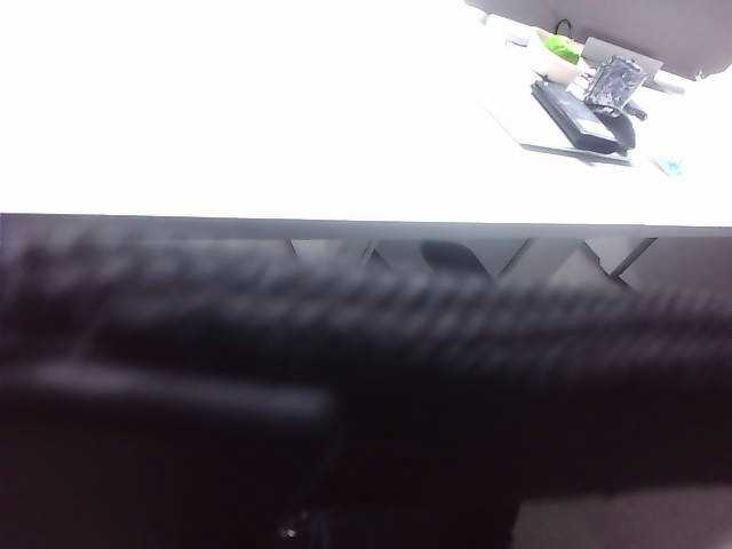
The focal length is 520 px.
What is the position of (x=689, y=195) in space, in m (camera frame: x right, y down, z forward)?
(0.534, -0.138, 0.890)

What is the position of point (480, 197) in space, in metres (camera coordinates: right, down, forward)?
(0.118, -0.088, 0.583)

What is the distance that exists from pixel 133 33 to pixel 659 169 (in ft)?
2.77

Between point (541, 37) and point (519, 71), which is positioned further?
point (541, 37)

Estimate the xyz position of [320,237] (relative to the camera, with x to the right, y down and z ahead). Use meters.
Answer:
(-0.048, -0.033, 0.449)

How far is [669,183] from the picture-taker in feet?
2.91

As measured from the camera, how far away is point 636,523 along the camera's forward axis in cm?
121.8

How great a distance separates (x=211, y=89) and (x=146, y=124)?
0.10 metres

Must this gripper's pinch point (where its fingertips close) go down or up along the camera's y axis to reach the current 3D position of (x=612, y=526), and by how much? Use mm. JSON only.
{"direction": "down", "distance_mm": 531}

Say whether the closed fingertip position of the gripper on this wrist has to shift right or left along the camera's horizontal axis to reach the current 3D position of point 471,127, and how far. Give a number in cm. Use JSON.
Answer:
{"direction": "right", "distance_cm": 14.2}

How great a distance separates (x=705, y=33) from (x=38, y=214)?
1595 mm

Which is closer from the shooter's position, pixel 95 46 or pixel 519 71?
pixel 95 46

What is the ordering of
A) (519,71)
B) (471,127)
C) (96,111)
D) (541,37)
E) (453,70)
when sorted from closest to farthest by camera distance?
(96,111)
(471,127)
(453,70)
(519,71)
(541,37)

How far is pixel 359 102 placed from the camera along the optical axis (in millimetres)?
636

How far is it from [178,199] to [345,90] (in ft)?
1.07

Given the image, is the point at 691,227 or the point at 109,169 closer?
the point at 109,169

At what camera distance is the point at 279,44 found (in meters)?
0.66

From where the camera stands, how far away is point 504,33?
122.1cm

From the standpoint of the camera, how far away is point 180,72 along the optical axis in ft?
1.70

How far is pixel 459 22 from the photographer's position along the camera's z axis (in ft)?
3.70

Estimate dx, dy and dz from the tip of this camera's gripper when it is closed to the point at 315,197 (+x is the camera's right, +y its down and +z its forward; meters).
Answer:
(-0.044, -0.107, 0.363)

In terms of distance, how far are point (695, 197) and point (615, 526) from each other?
0.76 m

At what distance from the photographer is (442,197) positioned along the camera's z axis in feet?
1.80

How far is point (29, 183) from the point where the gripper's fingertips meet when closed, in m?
0.34

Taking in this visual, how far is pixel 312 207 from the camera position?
17.60 inches

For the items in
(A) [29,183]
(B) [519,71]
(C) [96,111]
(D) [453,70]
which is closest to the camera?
(A) [29,183]

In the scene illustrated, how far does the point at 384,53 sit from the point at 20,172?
23.06 inches
